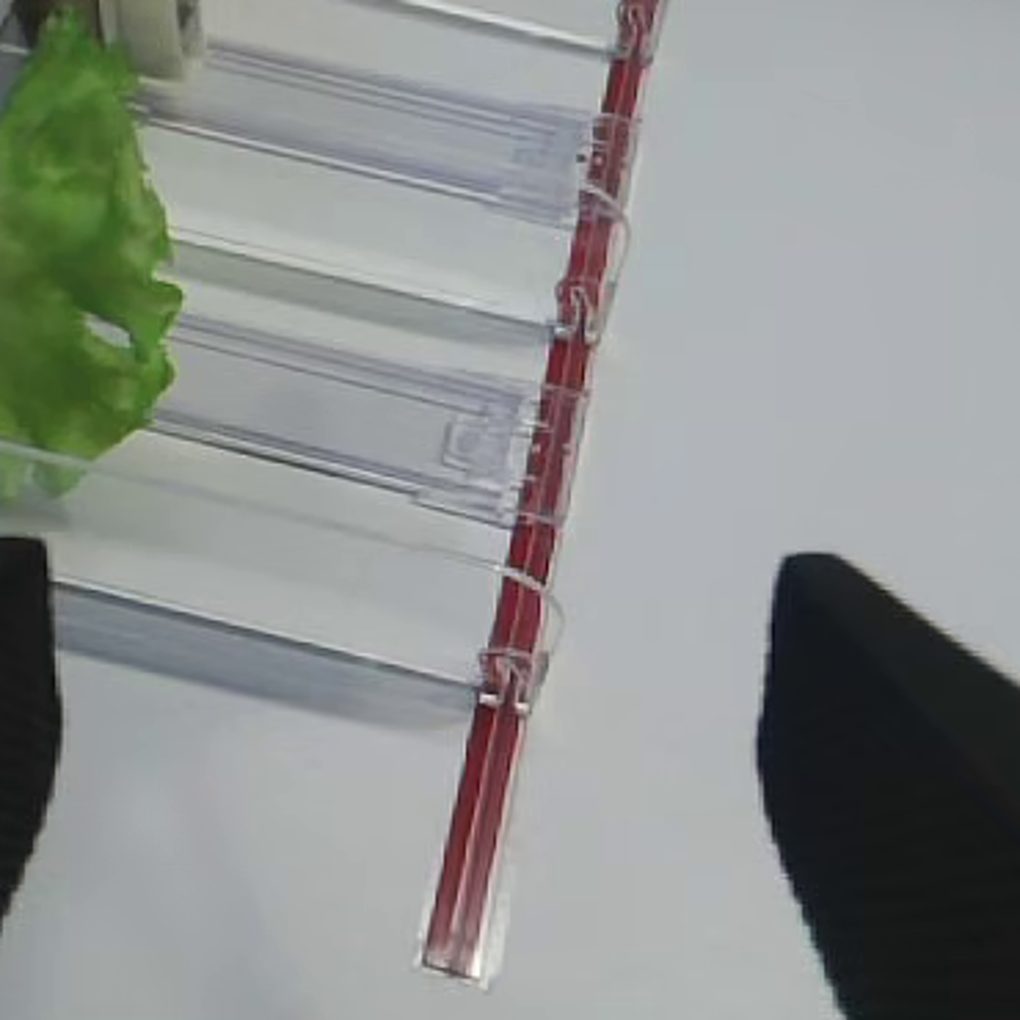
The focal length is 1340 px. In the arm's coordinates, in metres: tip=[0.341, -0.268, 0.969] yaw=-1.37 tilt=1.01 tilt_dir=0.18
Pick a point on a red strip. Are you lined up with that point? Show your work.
Red strip: pixel (497, 729)
Where the gripper would land if lowered vertically: (390, 989)
Gap right in the picture ≈ 0.023 m
Gap up in the picture ≈ 0.052 m
Picture right, in the arm's axes = (cos(yaw), sin(yaw)) = (cos(-1.37), sin(-1.37)) = (0.199, -0.980)
Picture up, in the arm's axes = (-sin(yaw), cos(yaw)) = (0.980, 0.199)
Move = gap right * picture right + gap up * picture up = 0.023 * (0.199, -0.980) + 0.052 * (0.980, 0.199) = (0.056, -0.012) m
Target = tip + move = (0.341, -0.268) + (0.056, -0.012) = (0.397, -0.280) m
Length of the move = sqrt(0.056^2 + (-0.012)^2) = 0.057 m
Lined up (within 0.02 m)? 0.057 >= 0.02, so no
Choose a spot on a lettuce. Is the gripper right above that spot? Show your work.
Lettuce: pixel (20, 321)
Where the gripper would land if lowered vertically: (390, 989)
Gap right in the picture ≈ -0.080 m
Gap up in the picture ≈ 0.116 m
Picture right, in the arm's axes = (cos(yaw), sin(yaw)) = (cos(-1.37), sin(-1.37)) = (0.199, -0.980)
Picture up, in the arm's axes = (-sin(yaw), cos(yaw)) = (0.980, 0.199)
Move = gap right * picture right + gap up * picture up = -0.080 * (0.199, -0.980) + 0.116 * (0.980, 0.199) = (0.098, 0.101) m
Target = tip + move = (0.341, -0.268) + (0.098, 0.101) = (0.439, -0.167) m
Length of the move = sqrt(0.098^2 + 0.101^2) = 0.141 m
Lined up (within 0.02 m)? 0.141 >= 0.02, so no
